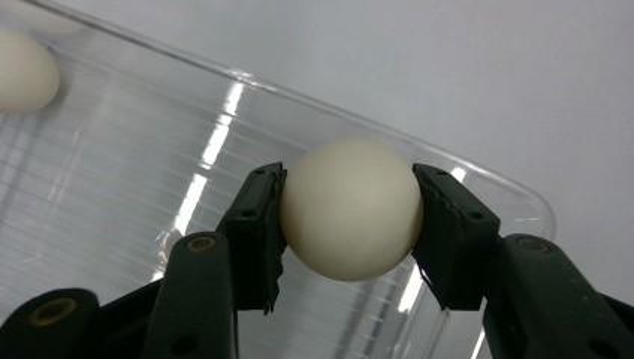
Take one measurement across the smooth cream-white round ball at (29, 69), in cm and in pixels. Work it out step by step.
Real size ≈ 3.4 cm
Edge pixels: (29, 38), (29, 109)
Size in pixels = 109 - 38 = 71 px
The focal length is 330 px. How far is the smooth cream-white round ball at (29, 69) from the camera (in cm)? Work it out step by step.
Distance from the camera = focal length × real size / size in pixels = 330 × 3.4 / 71 = 15.8 cm
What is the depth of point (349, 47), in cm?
17.6
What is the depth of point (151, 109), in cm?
17.7
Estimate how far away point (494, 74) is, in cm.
17.4
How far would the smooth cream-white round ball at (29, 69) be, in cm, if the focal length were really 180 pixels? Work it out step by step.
Distance from the camera = focal length × real size / size in pixels = 180 × 3.4 / 71 = 8.6 cm
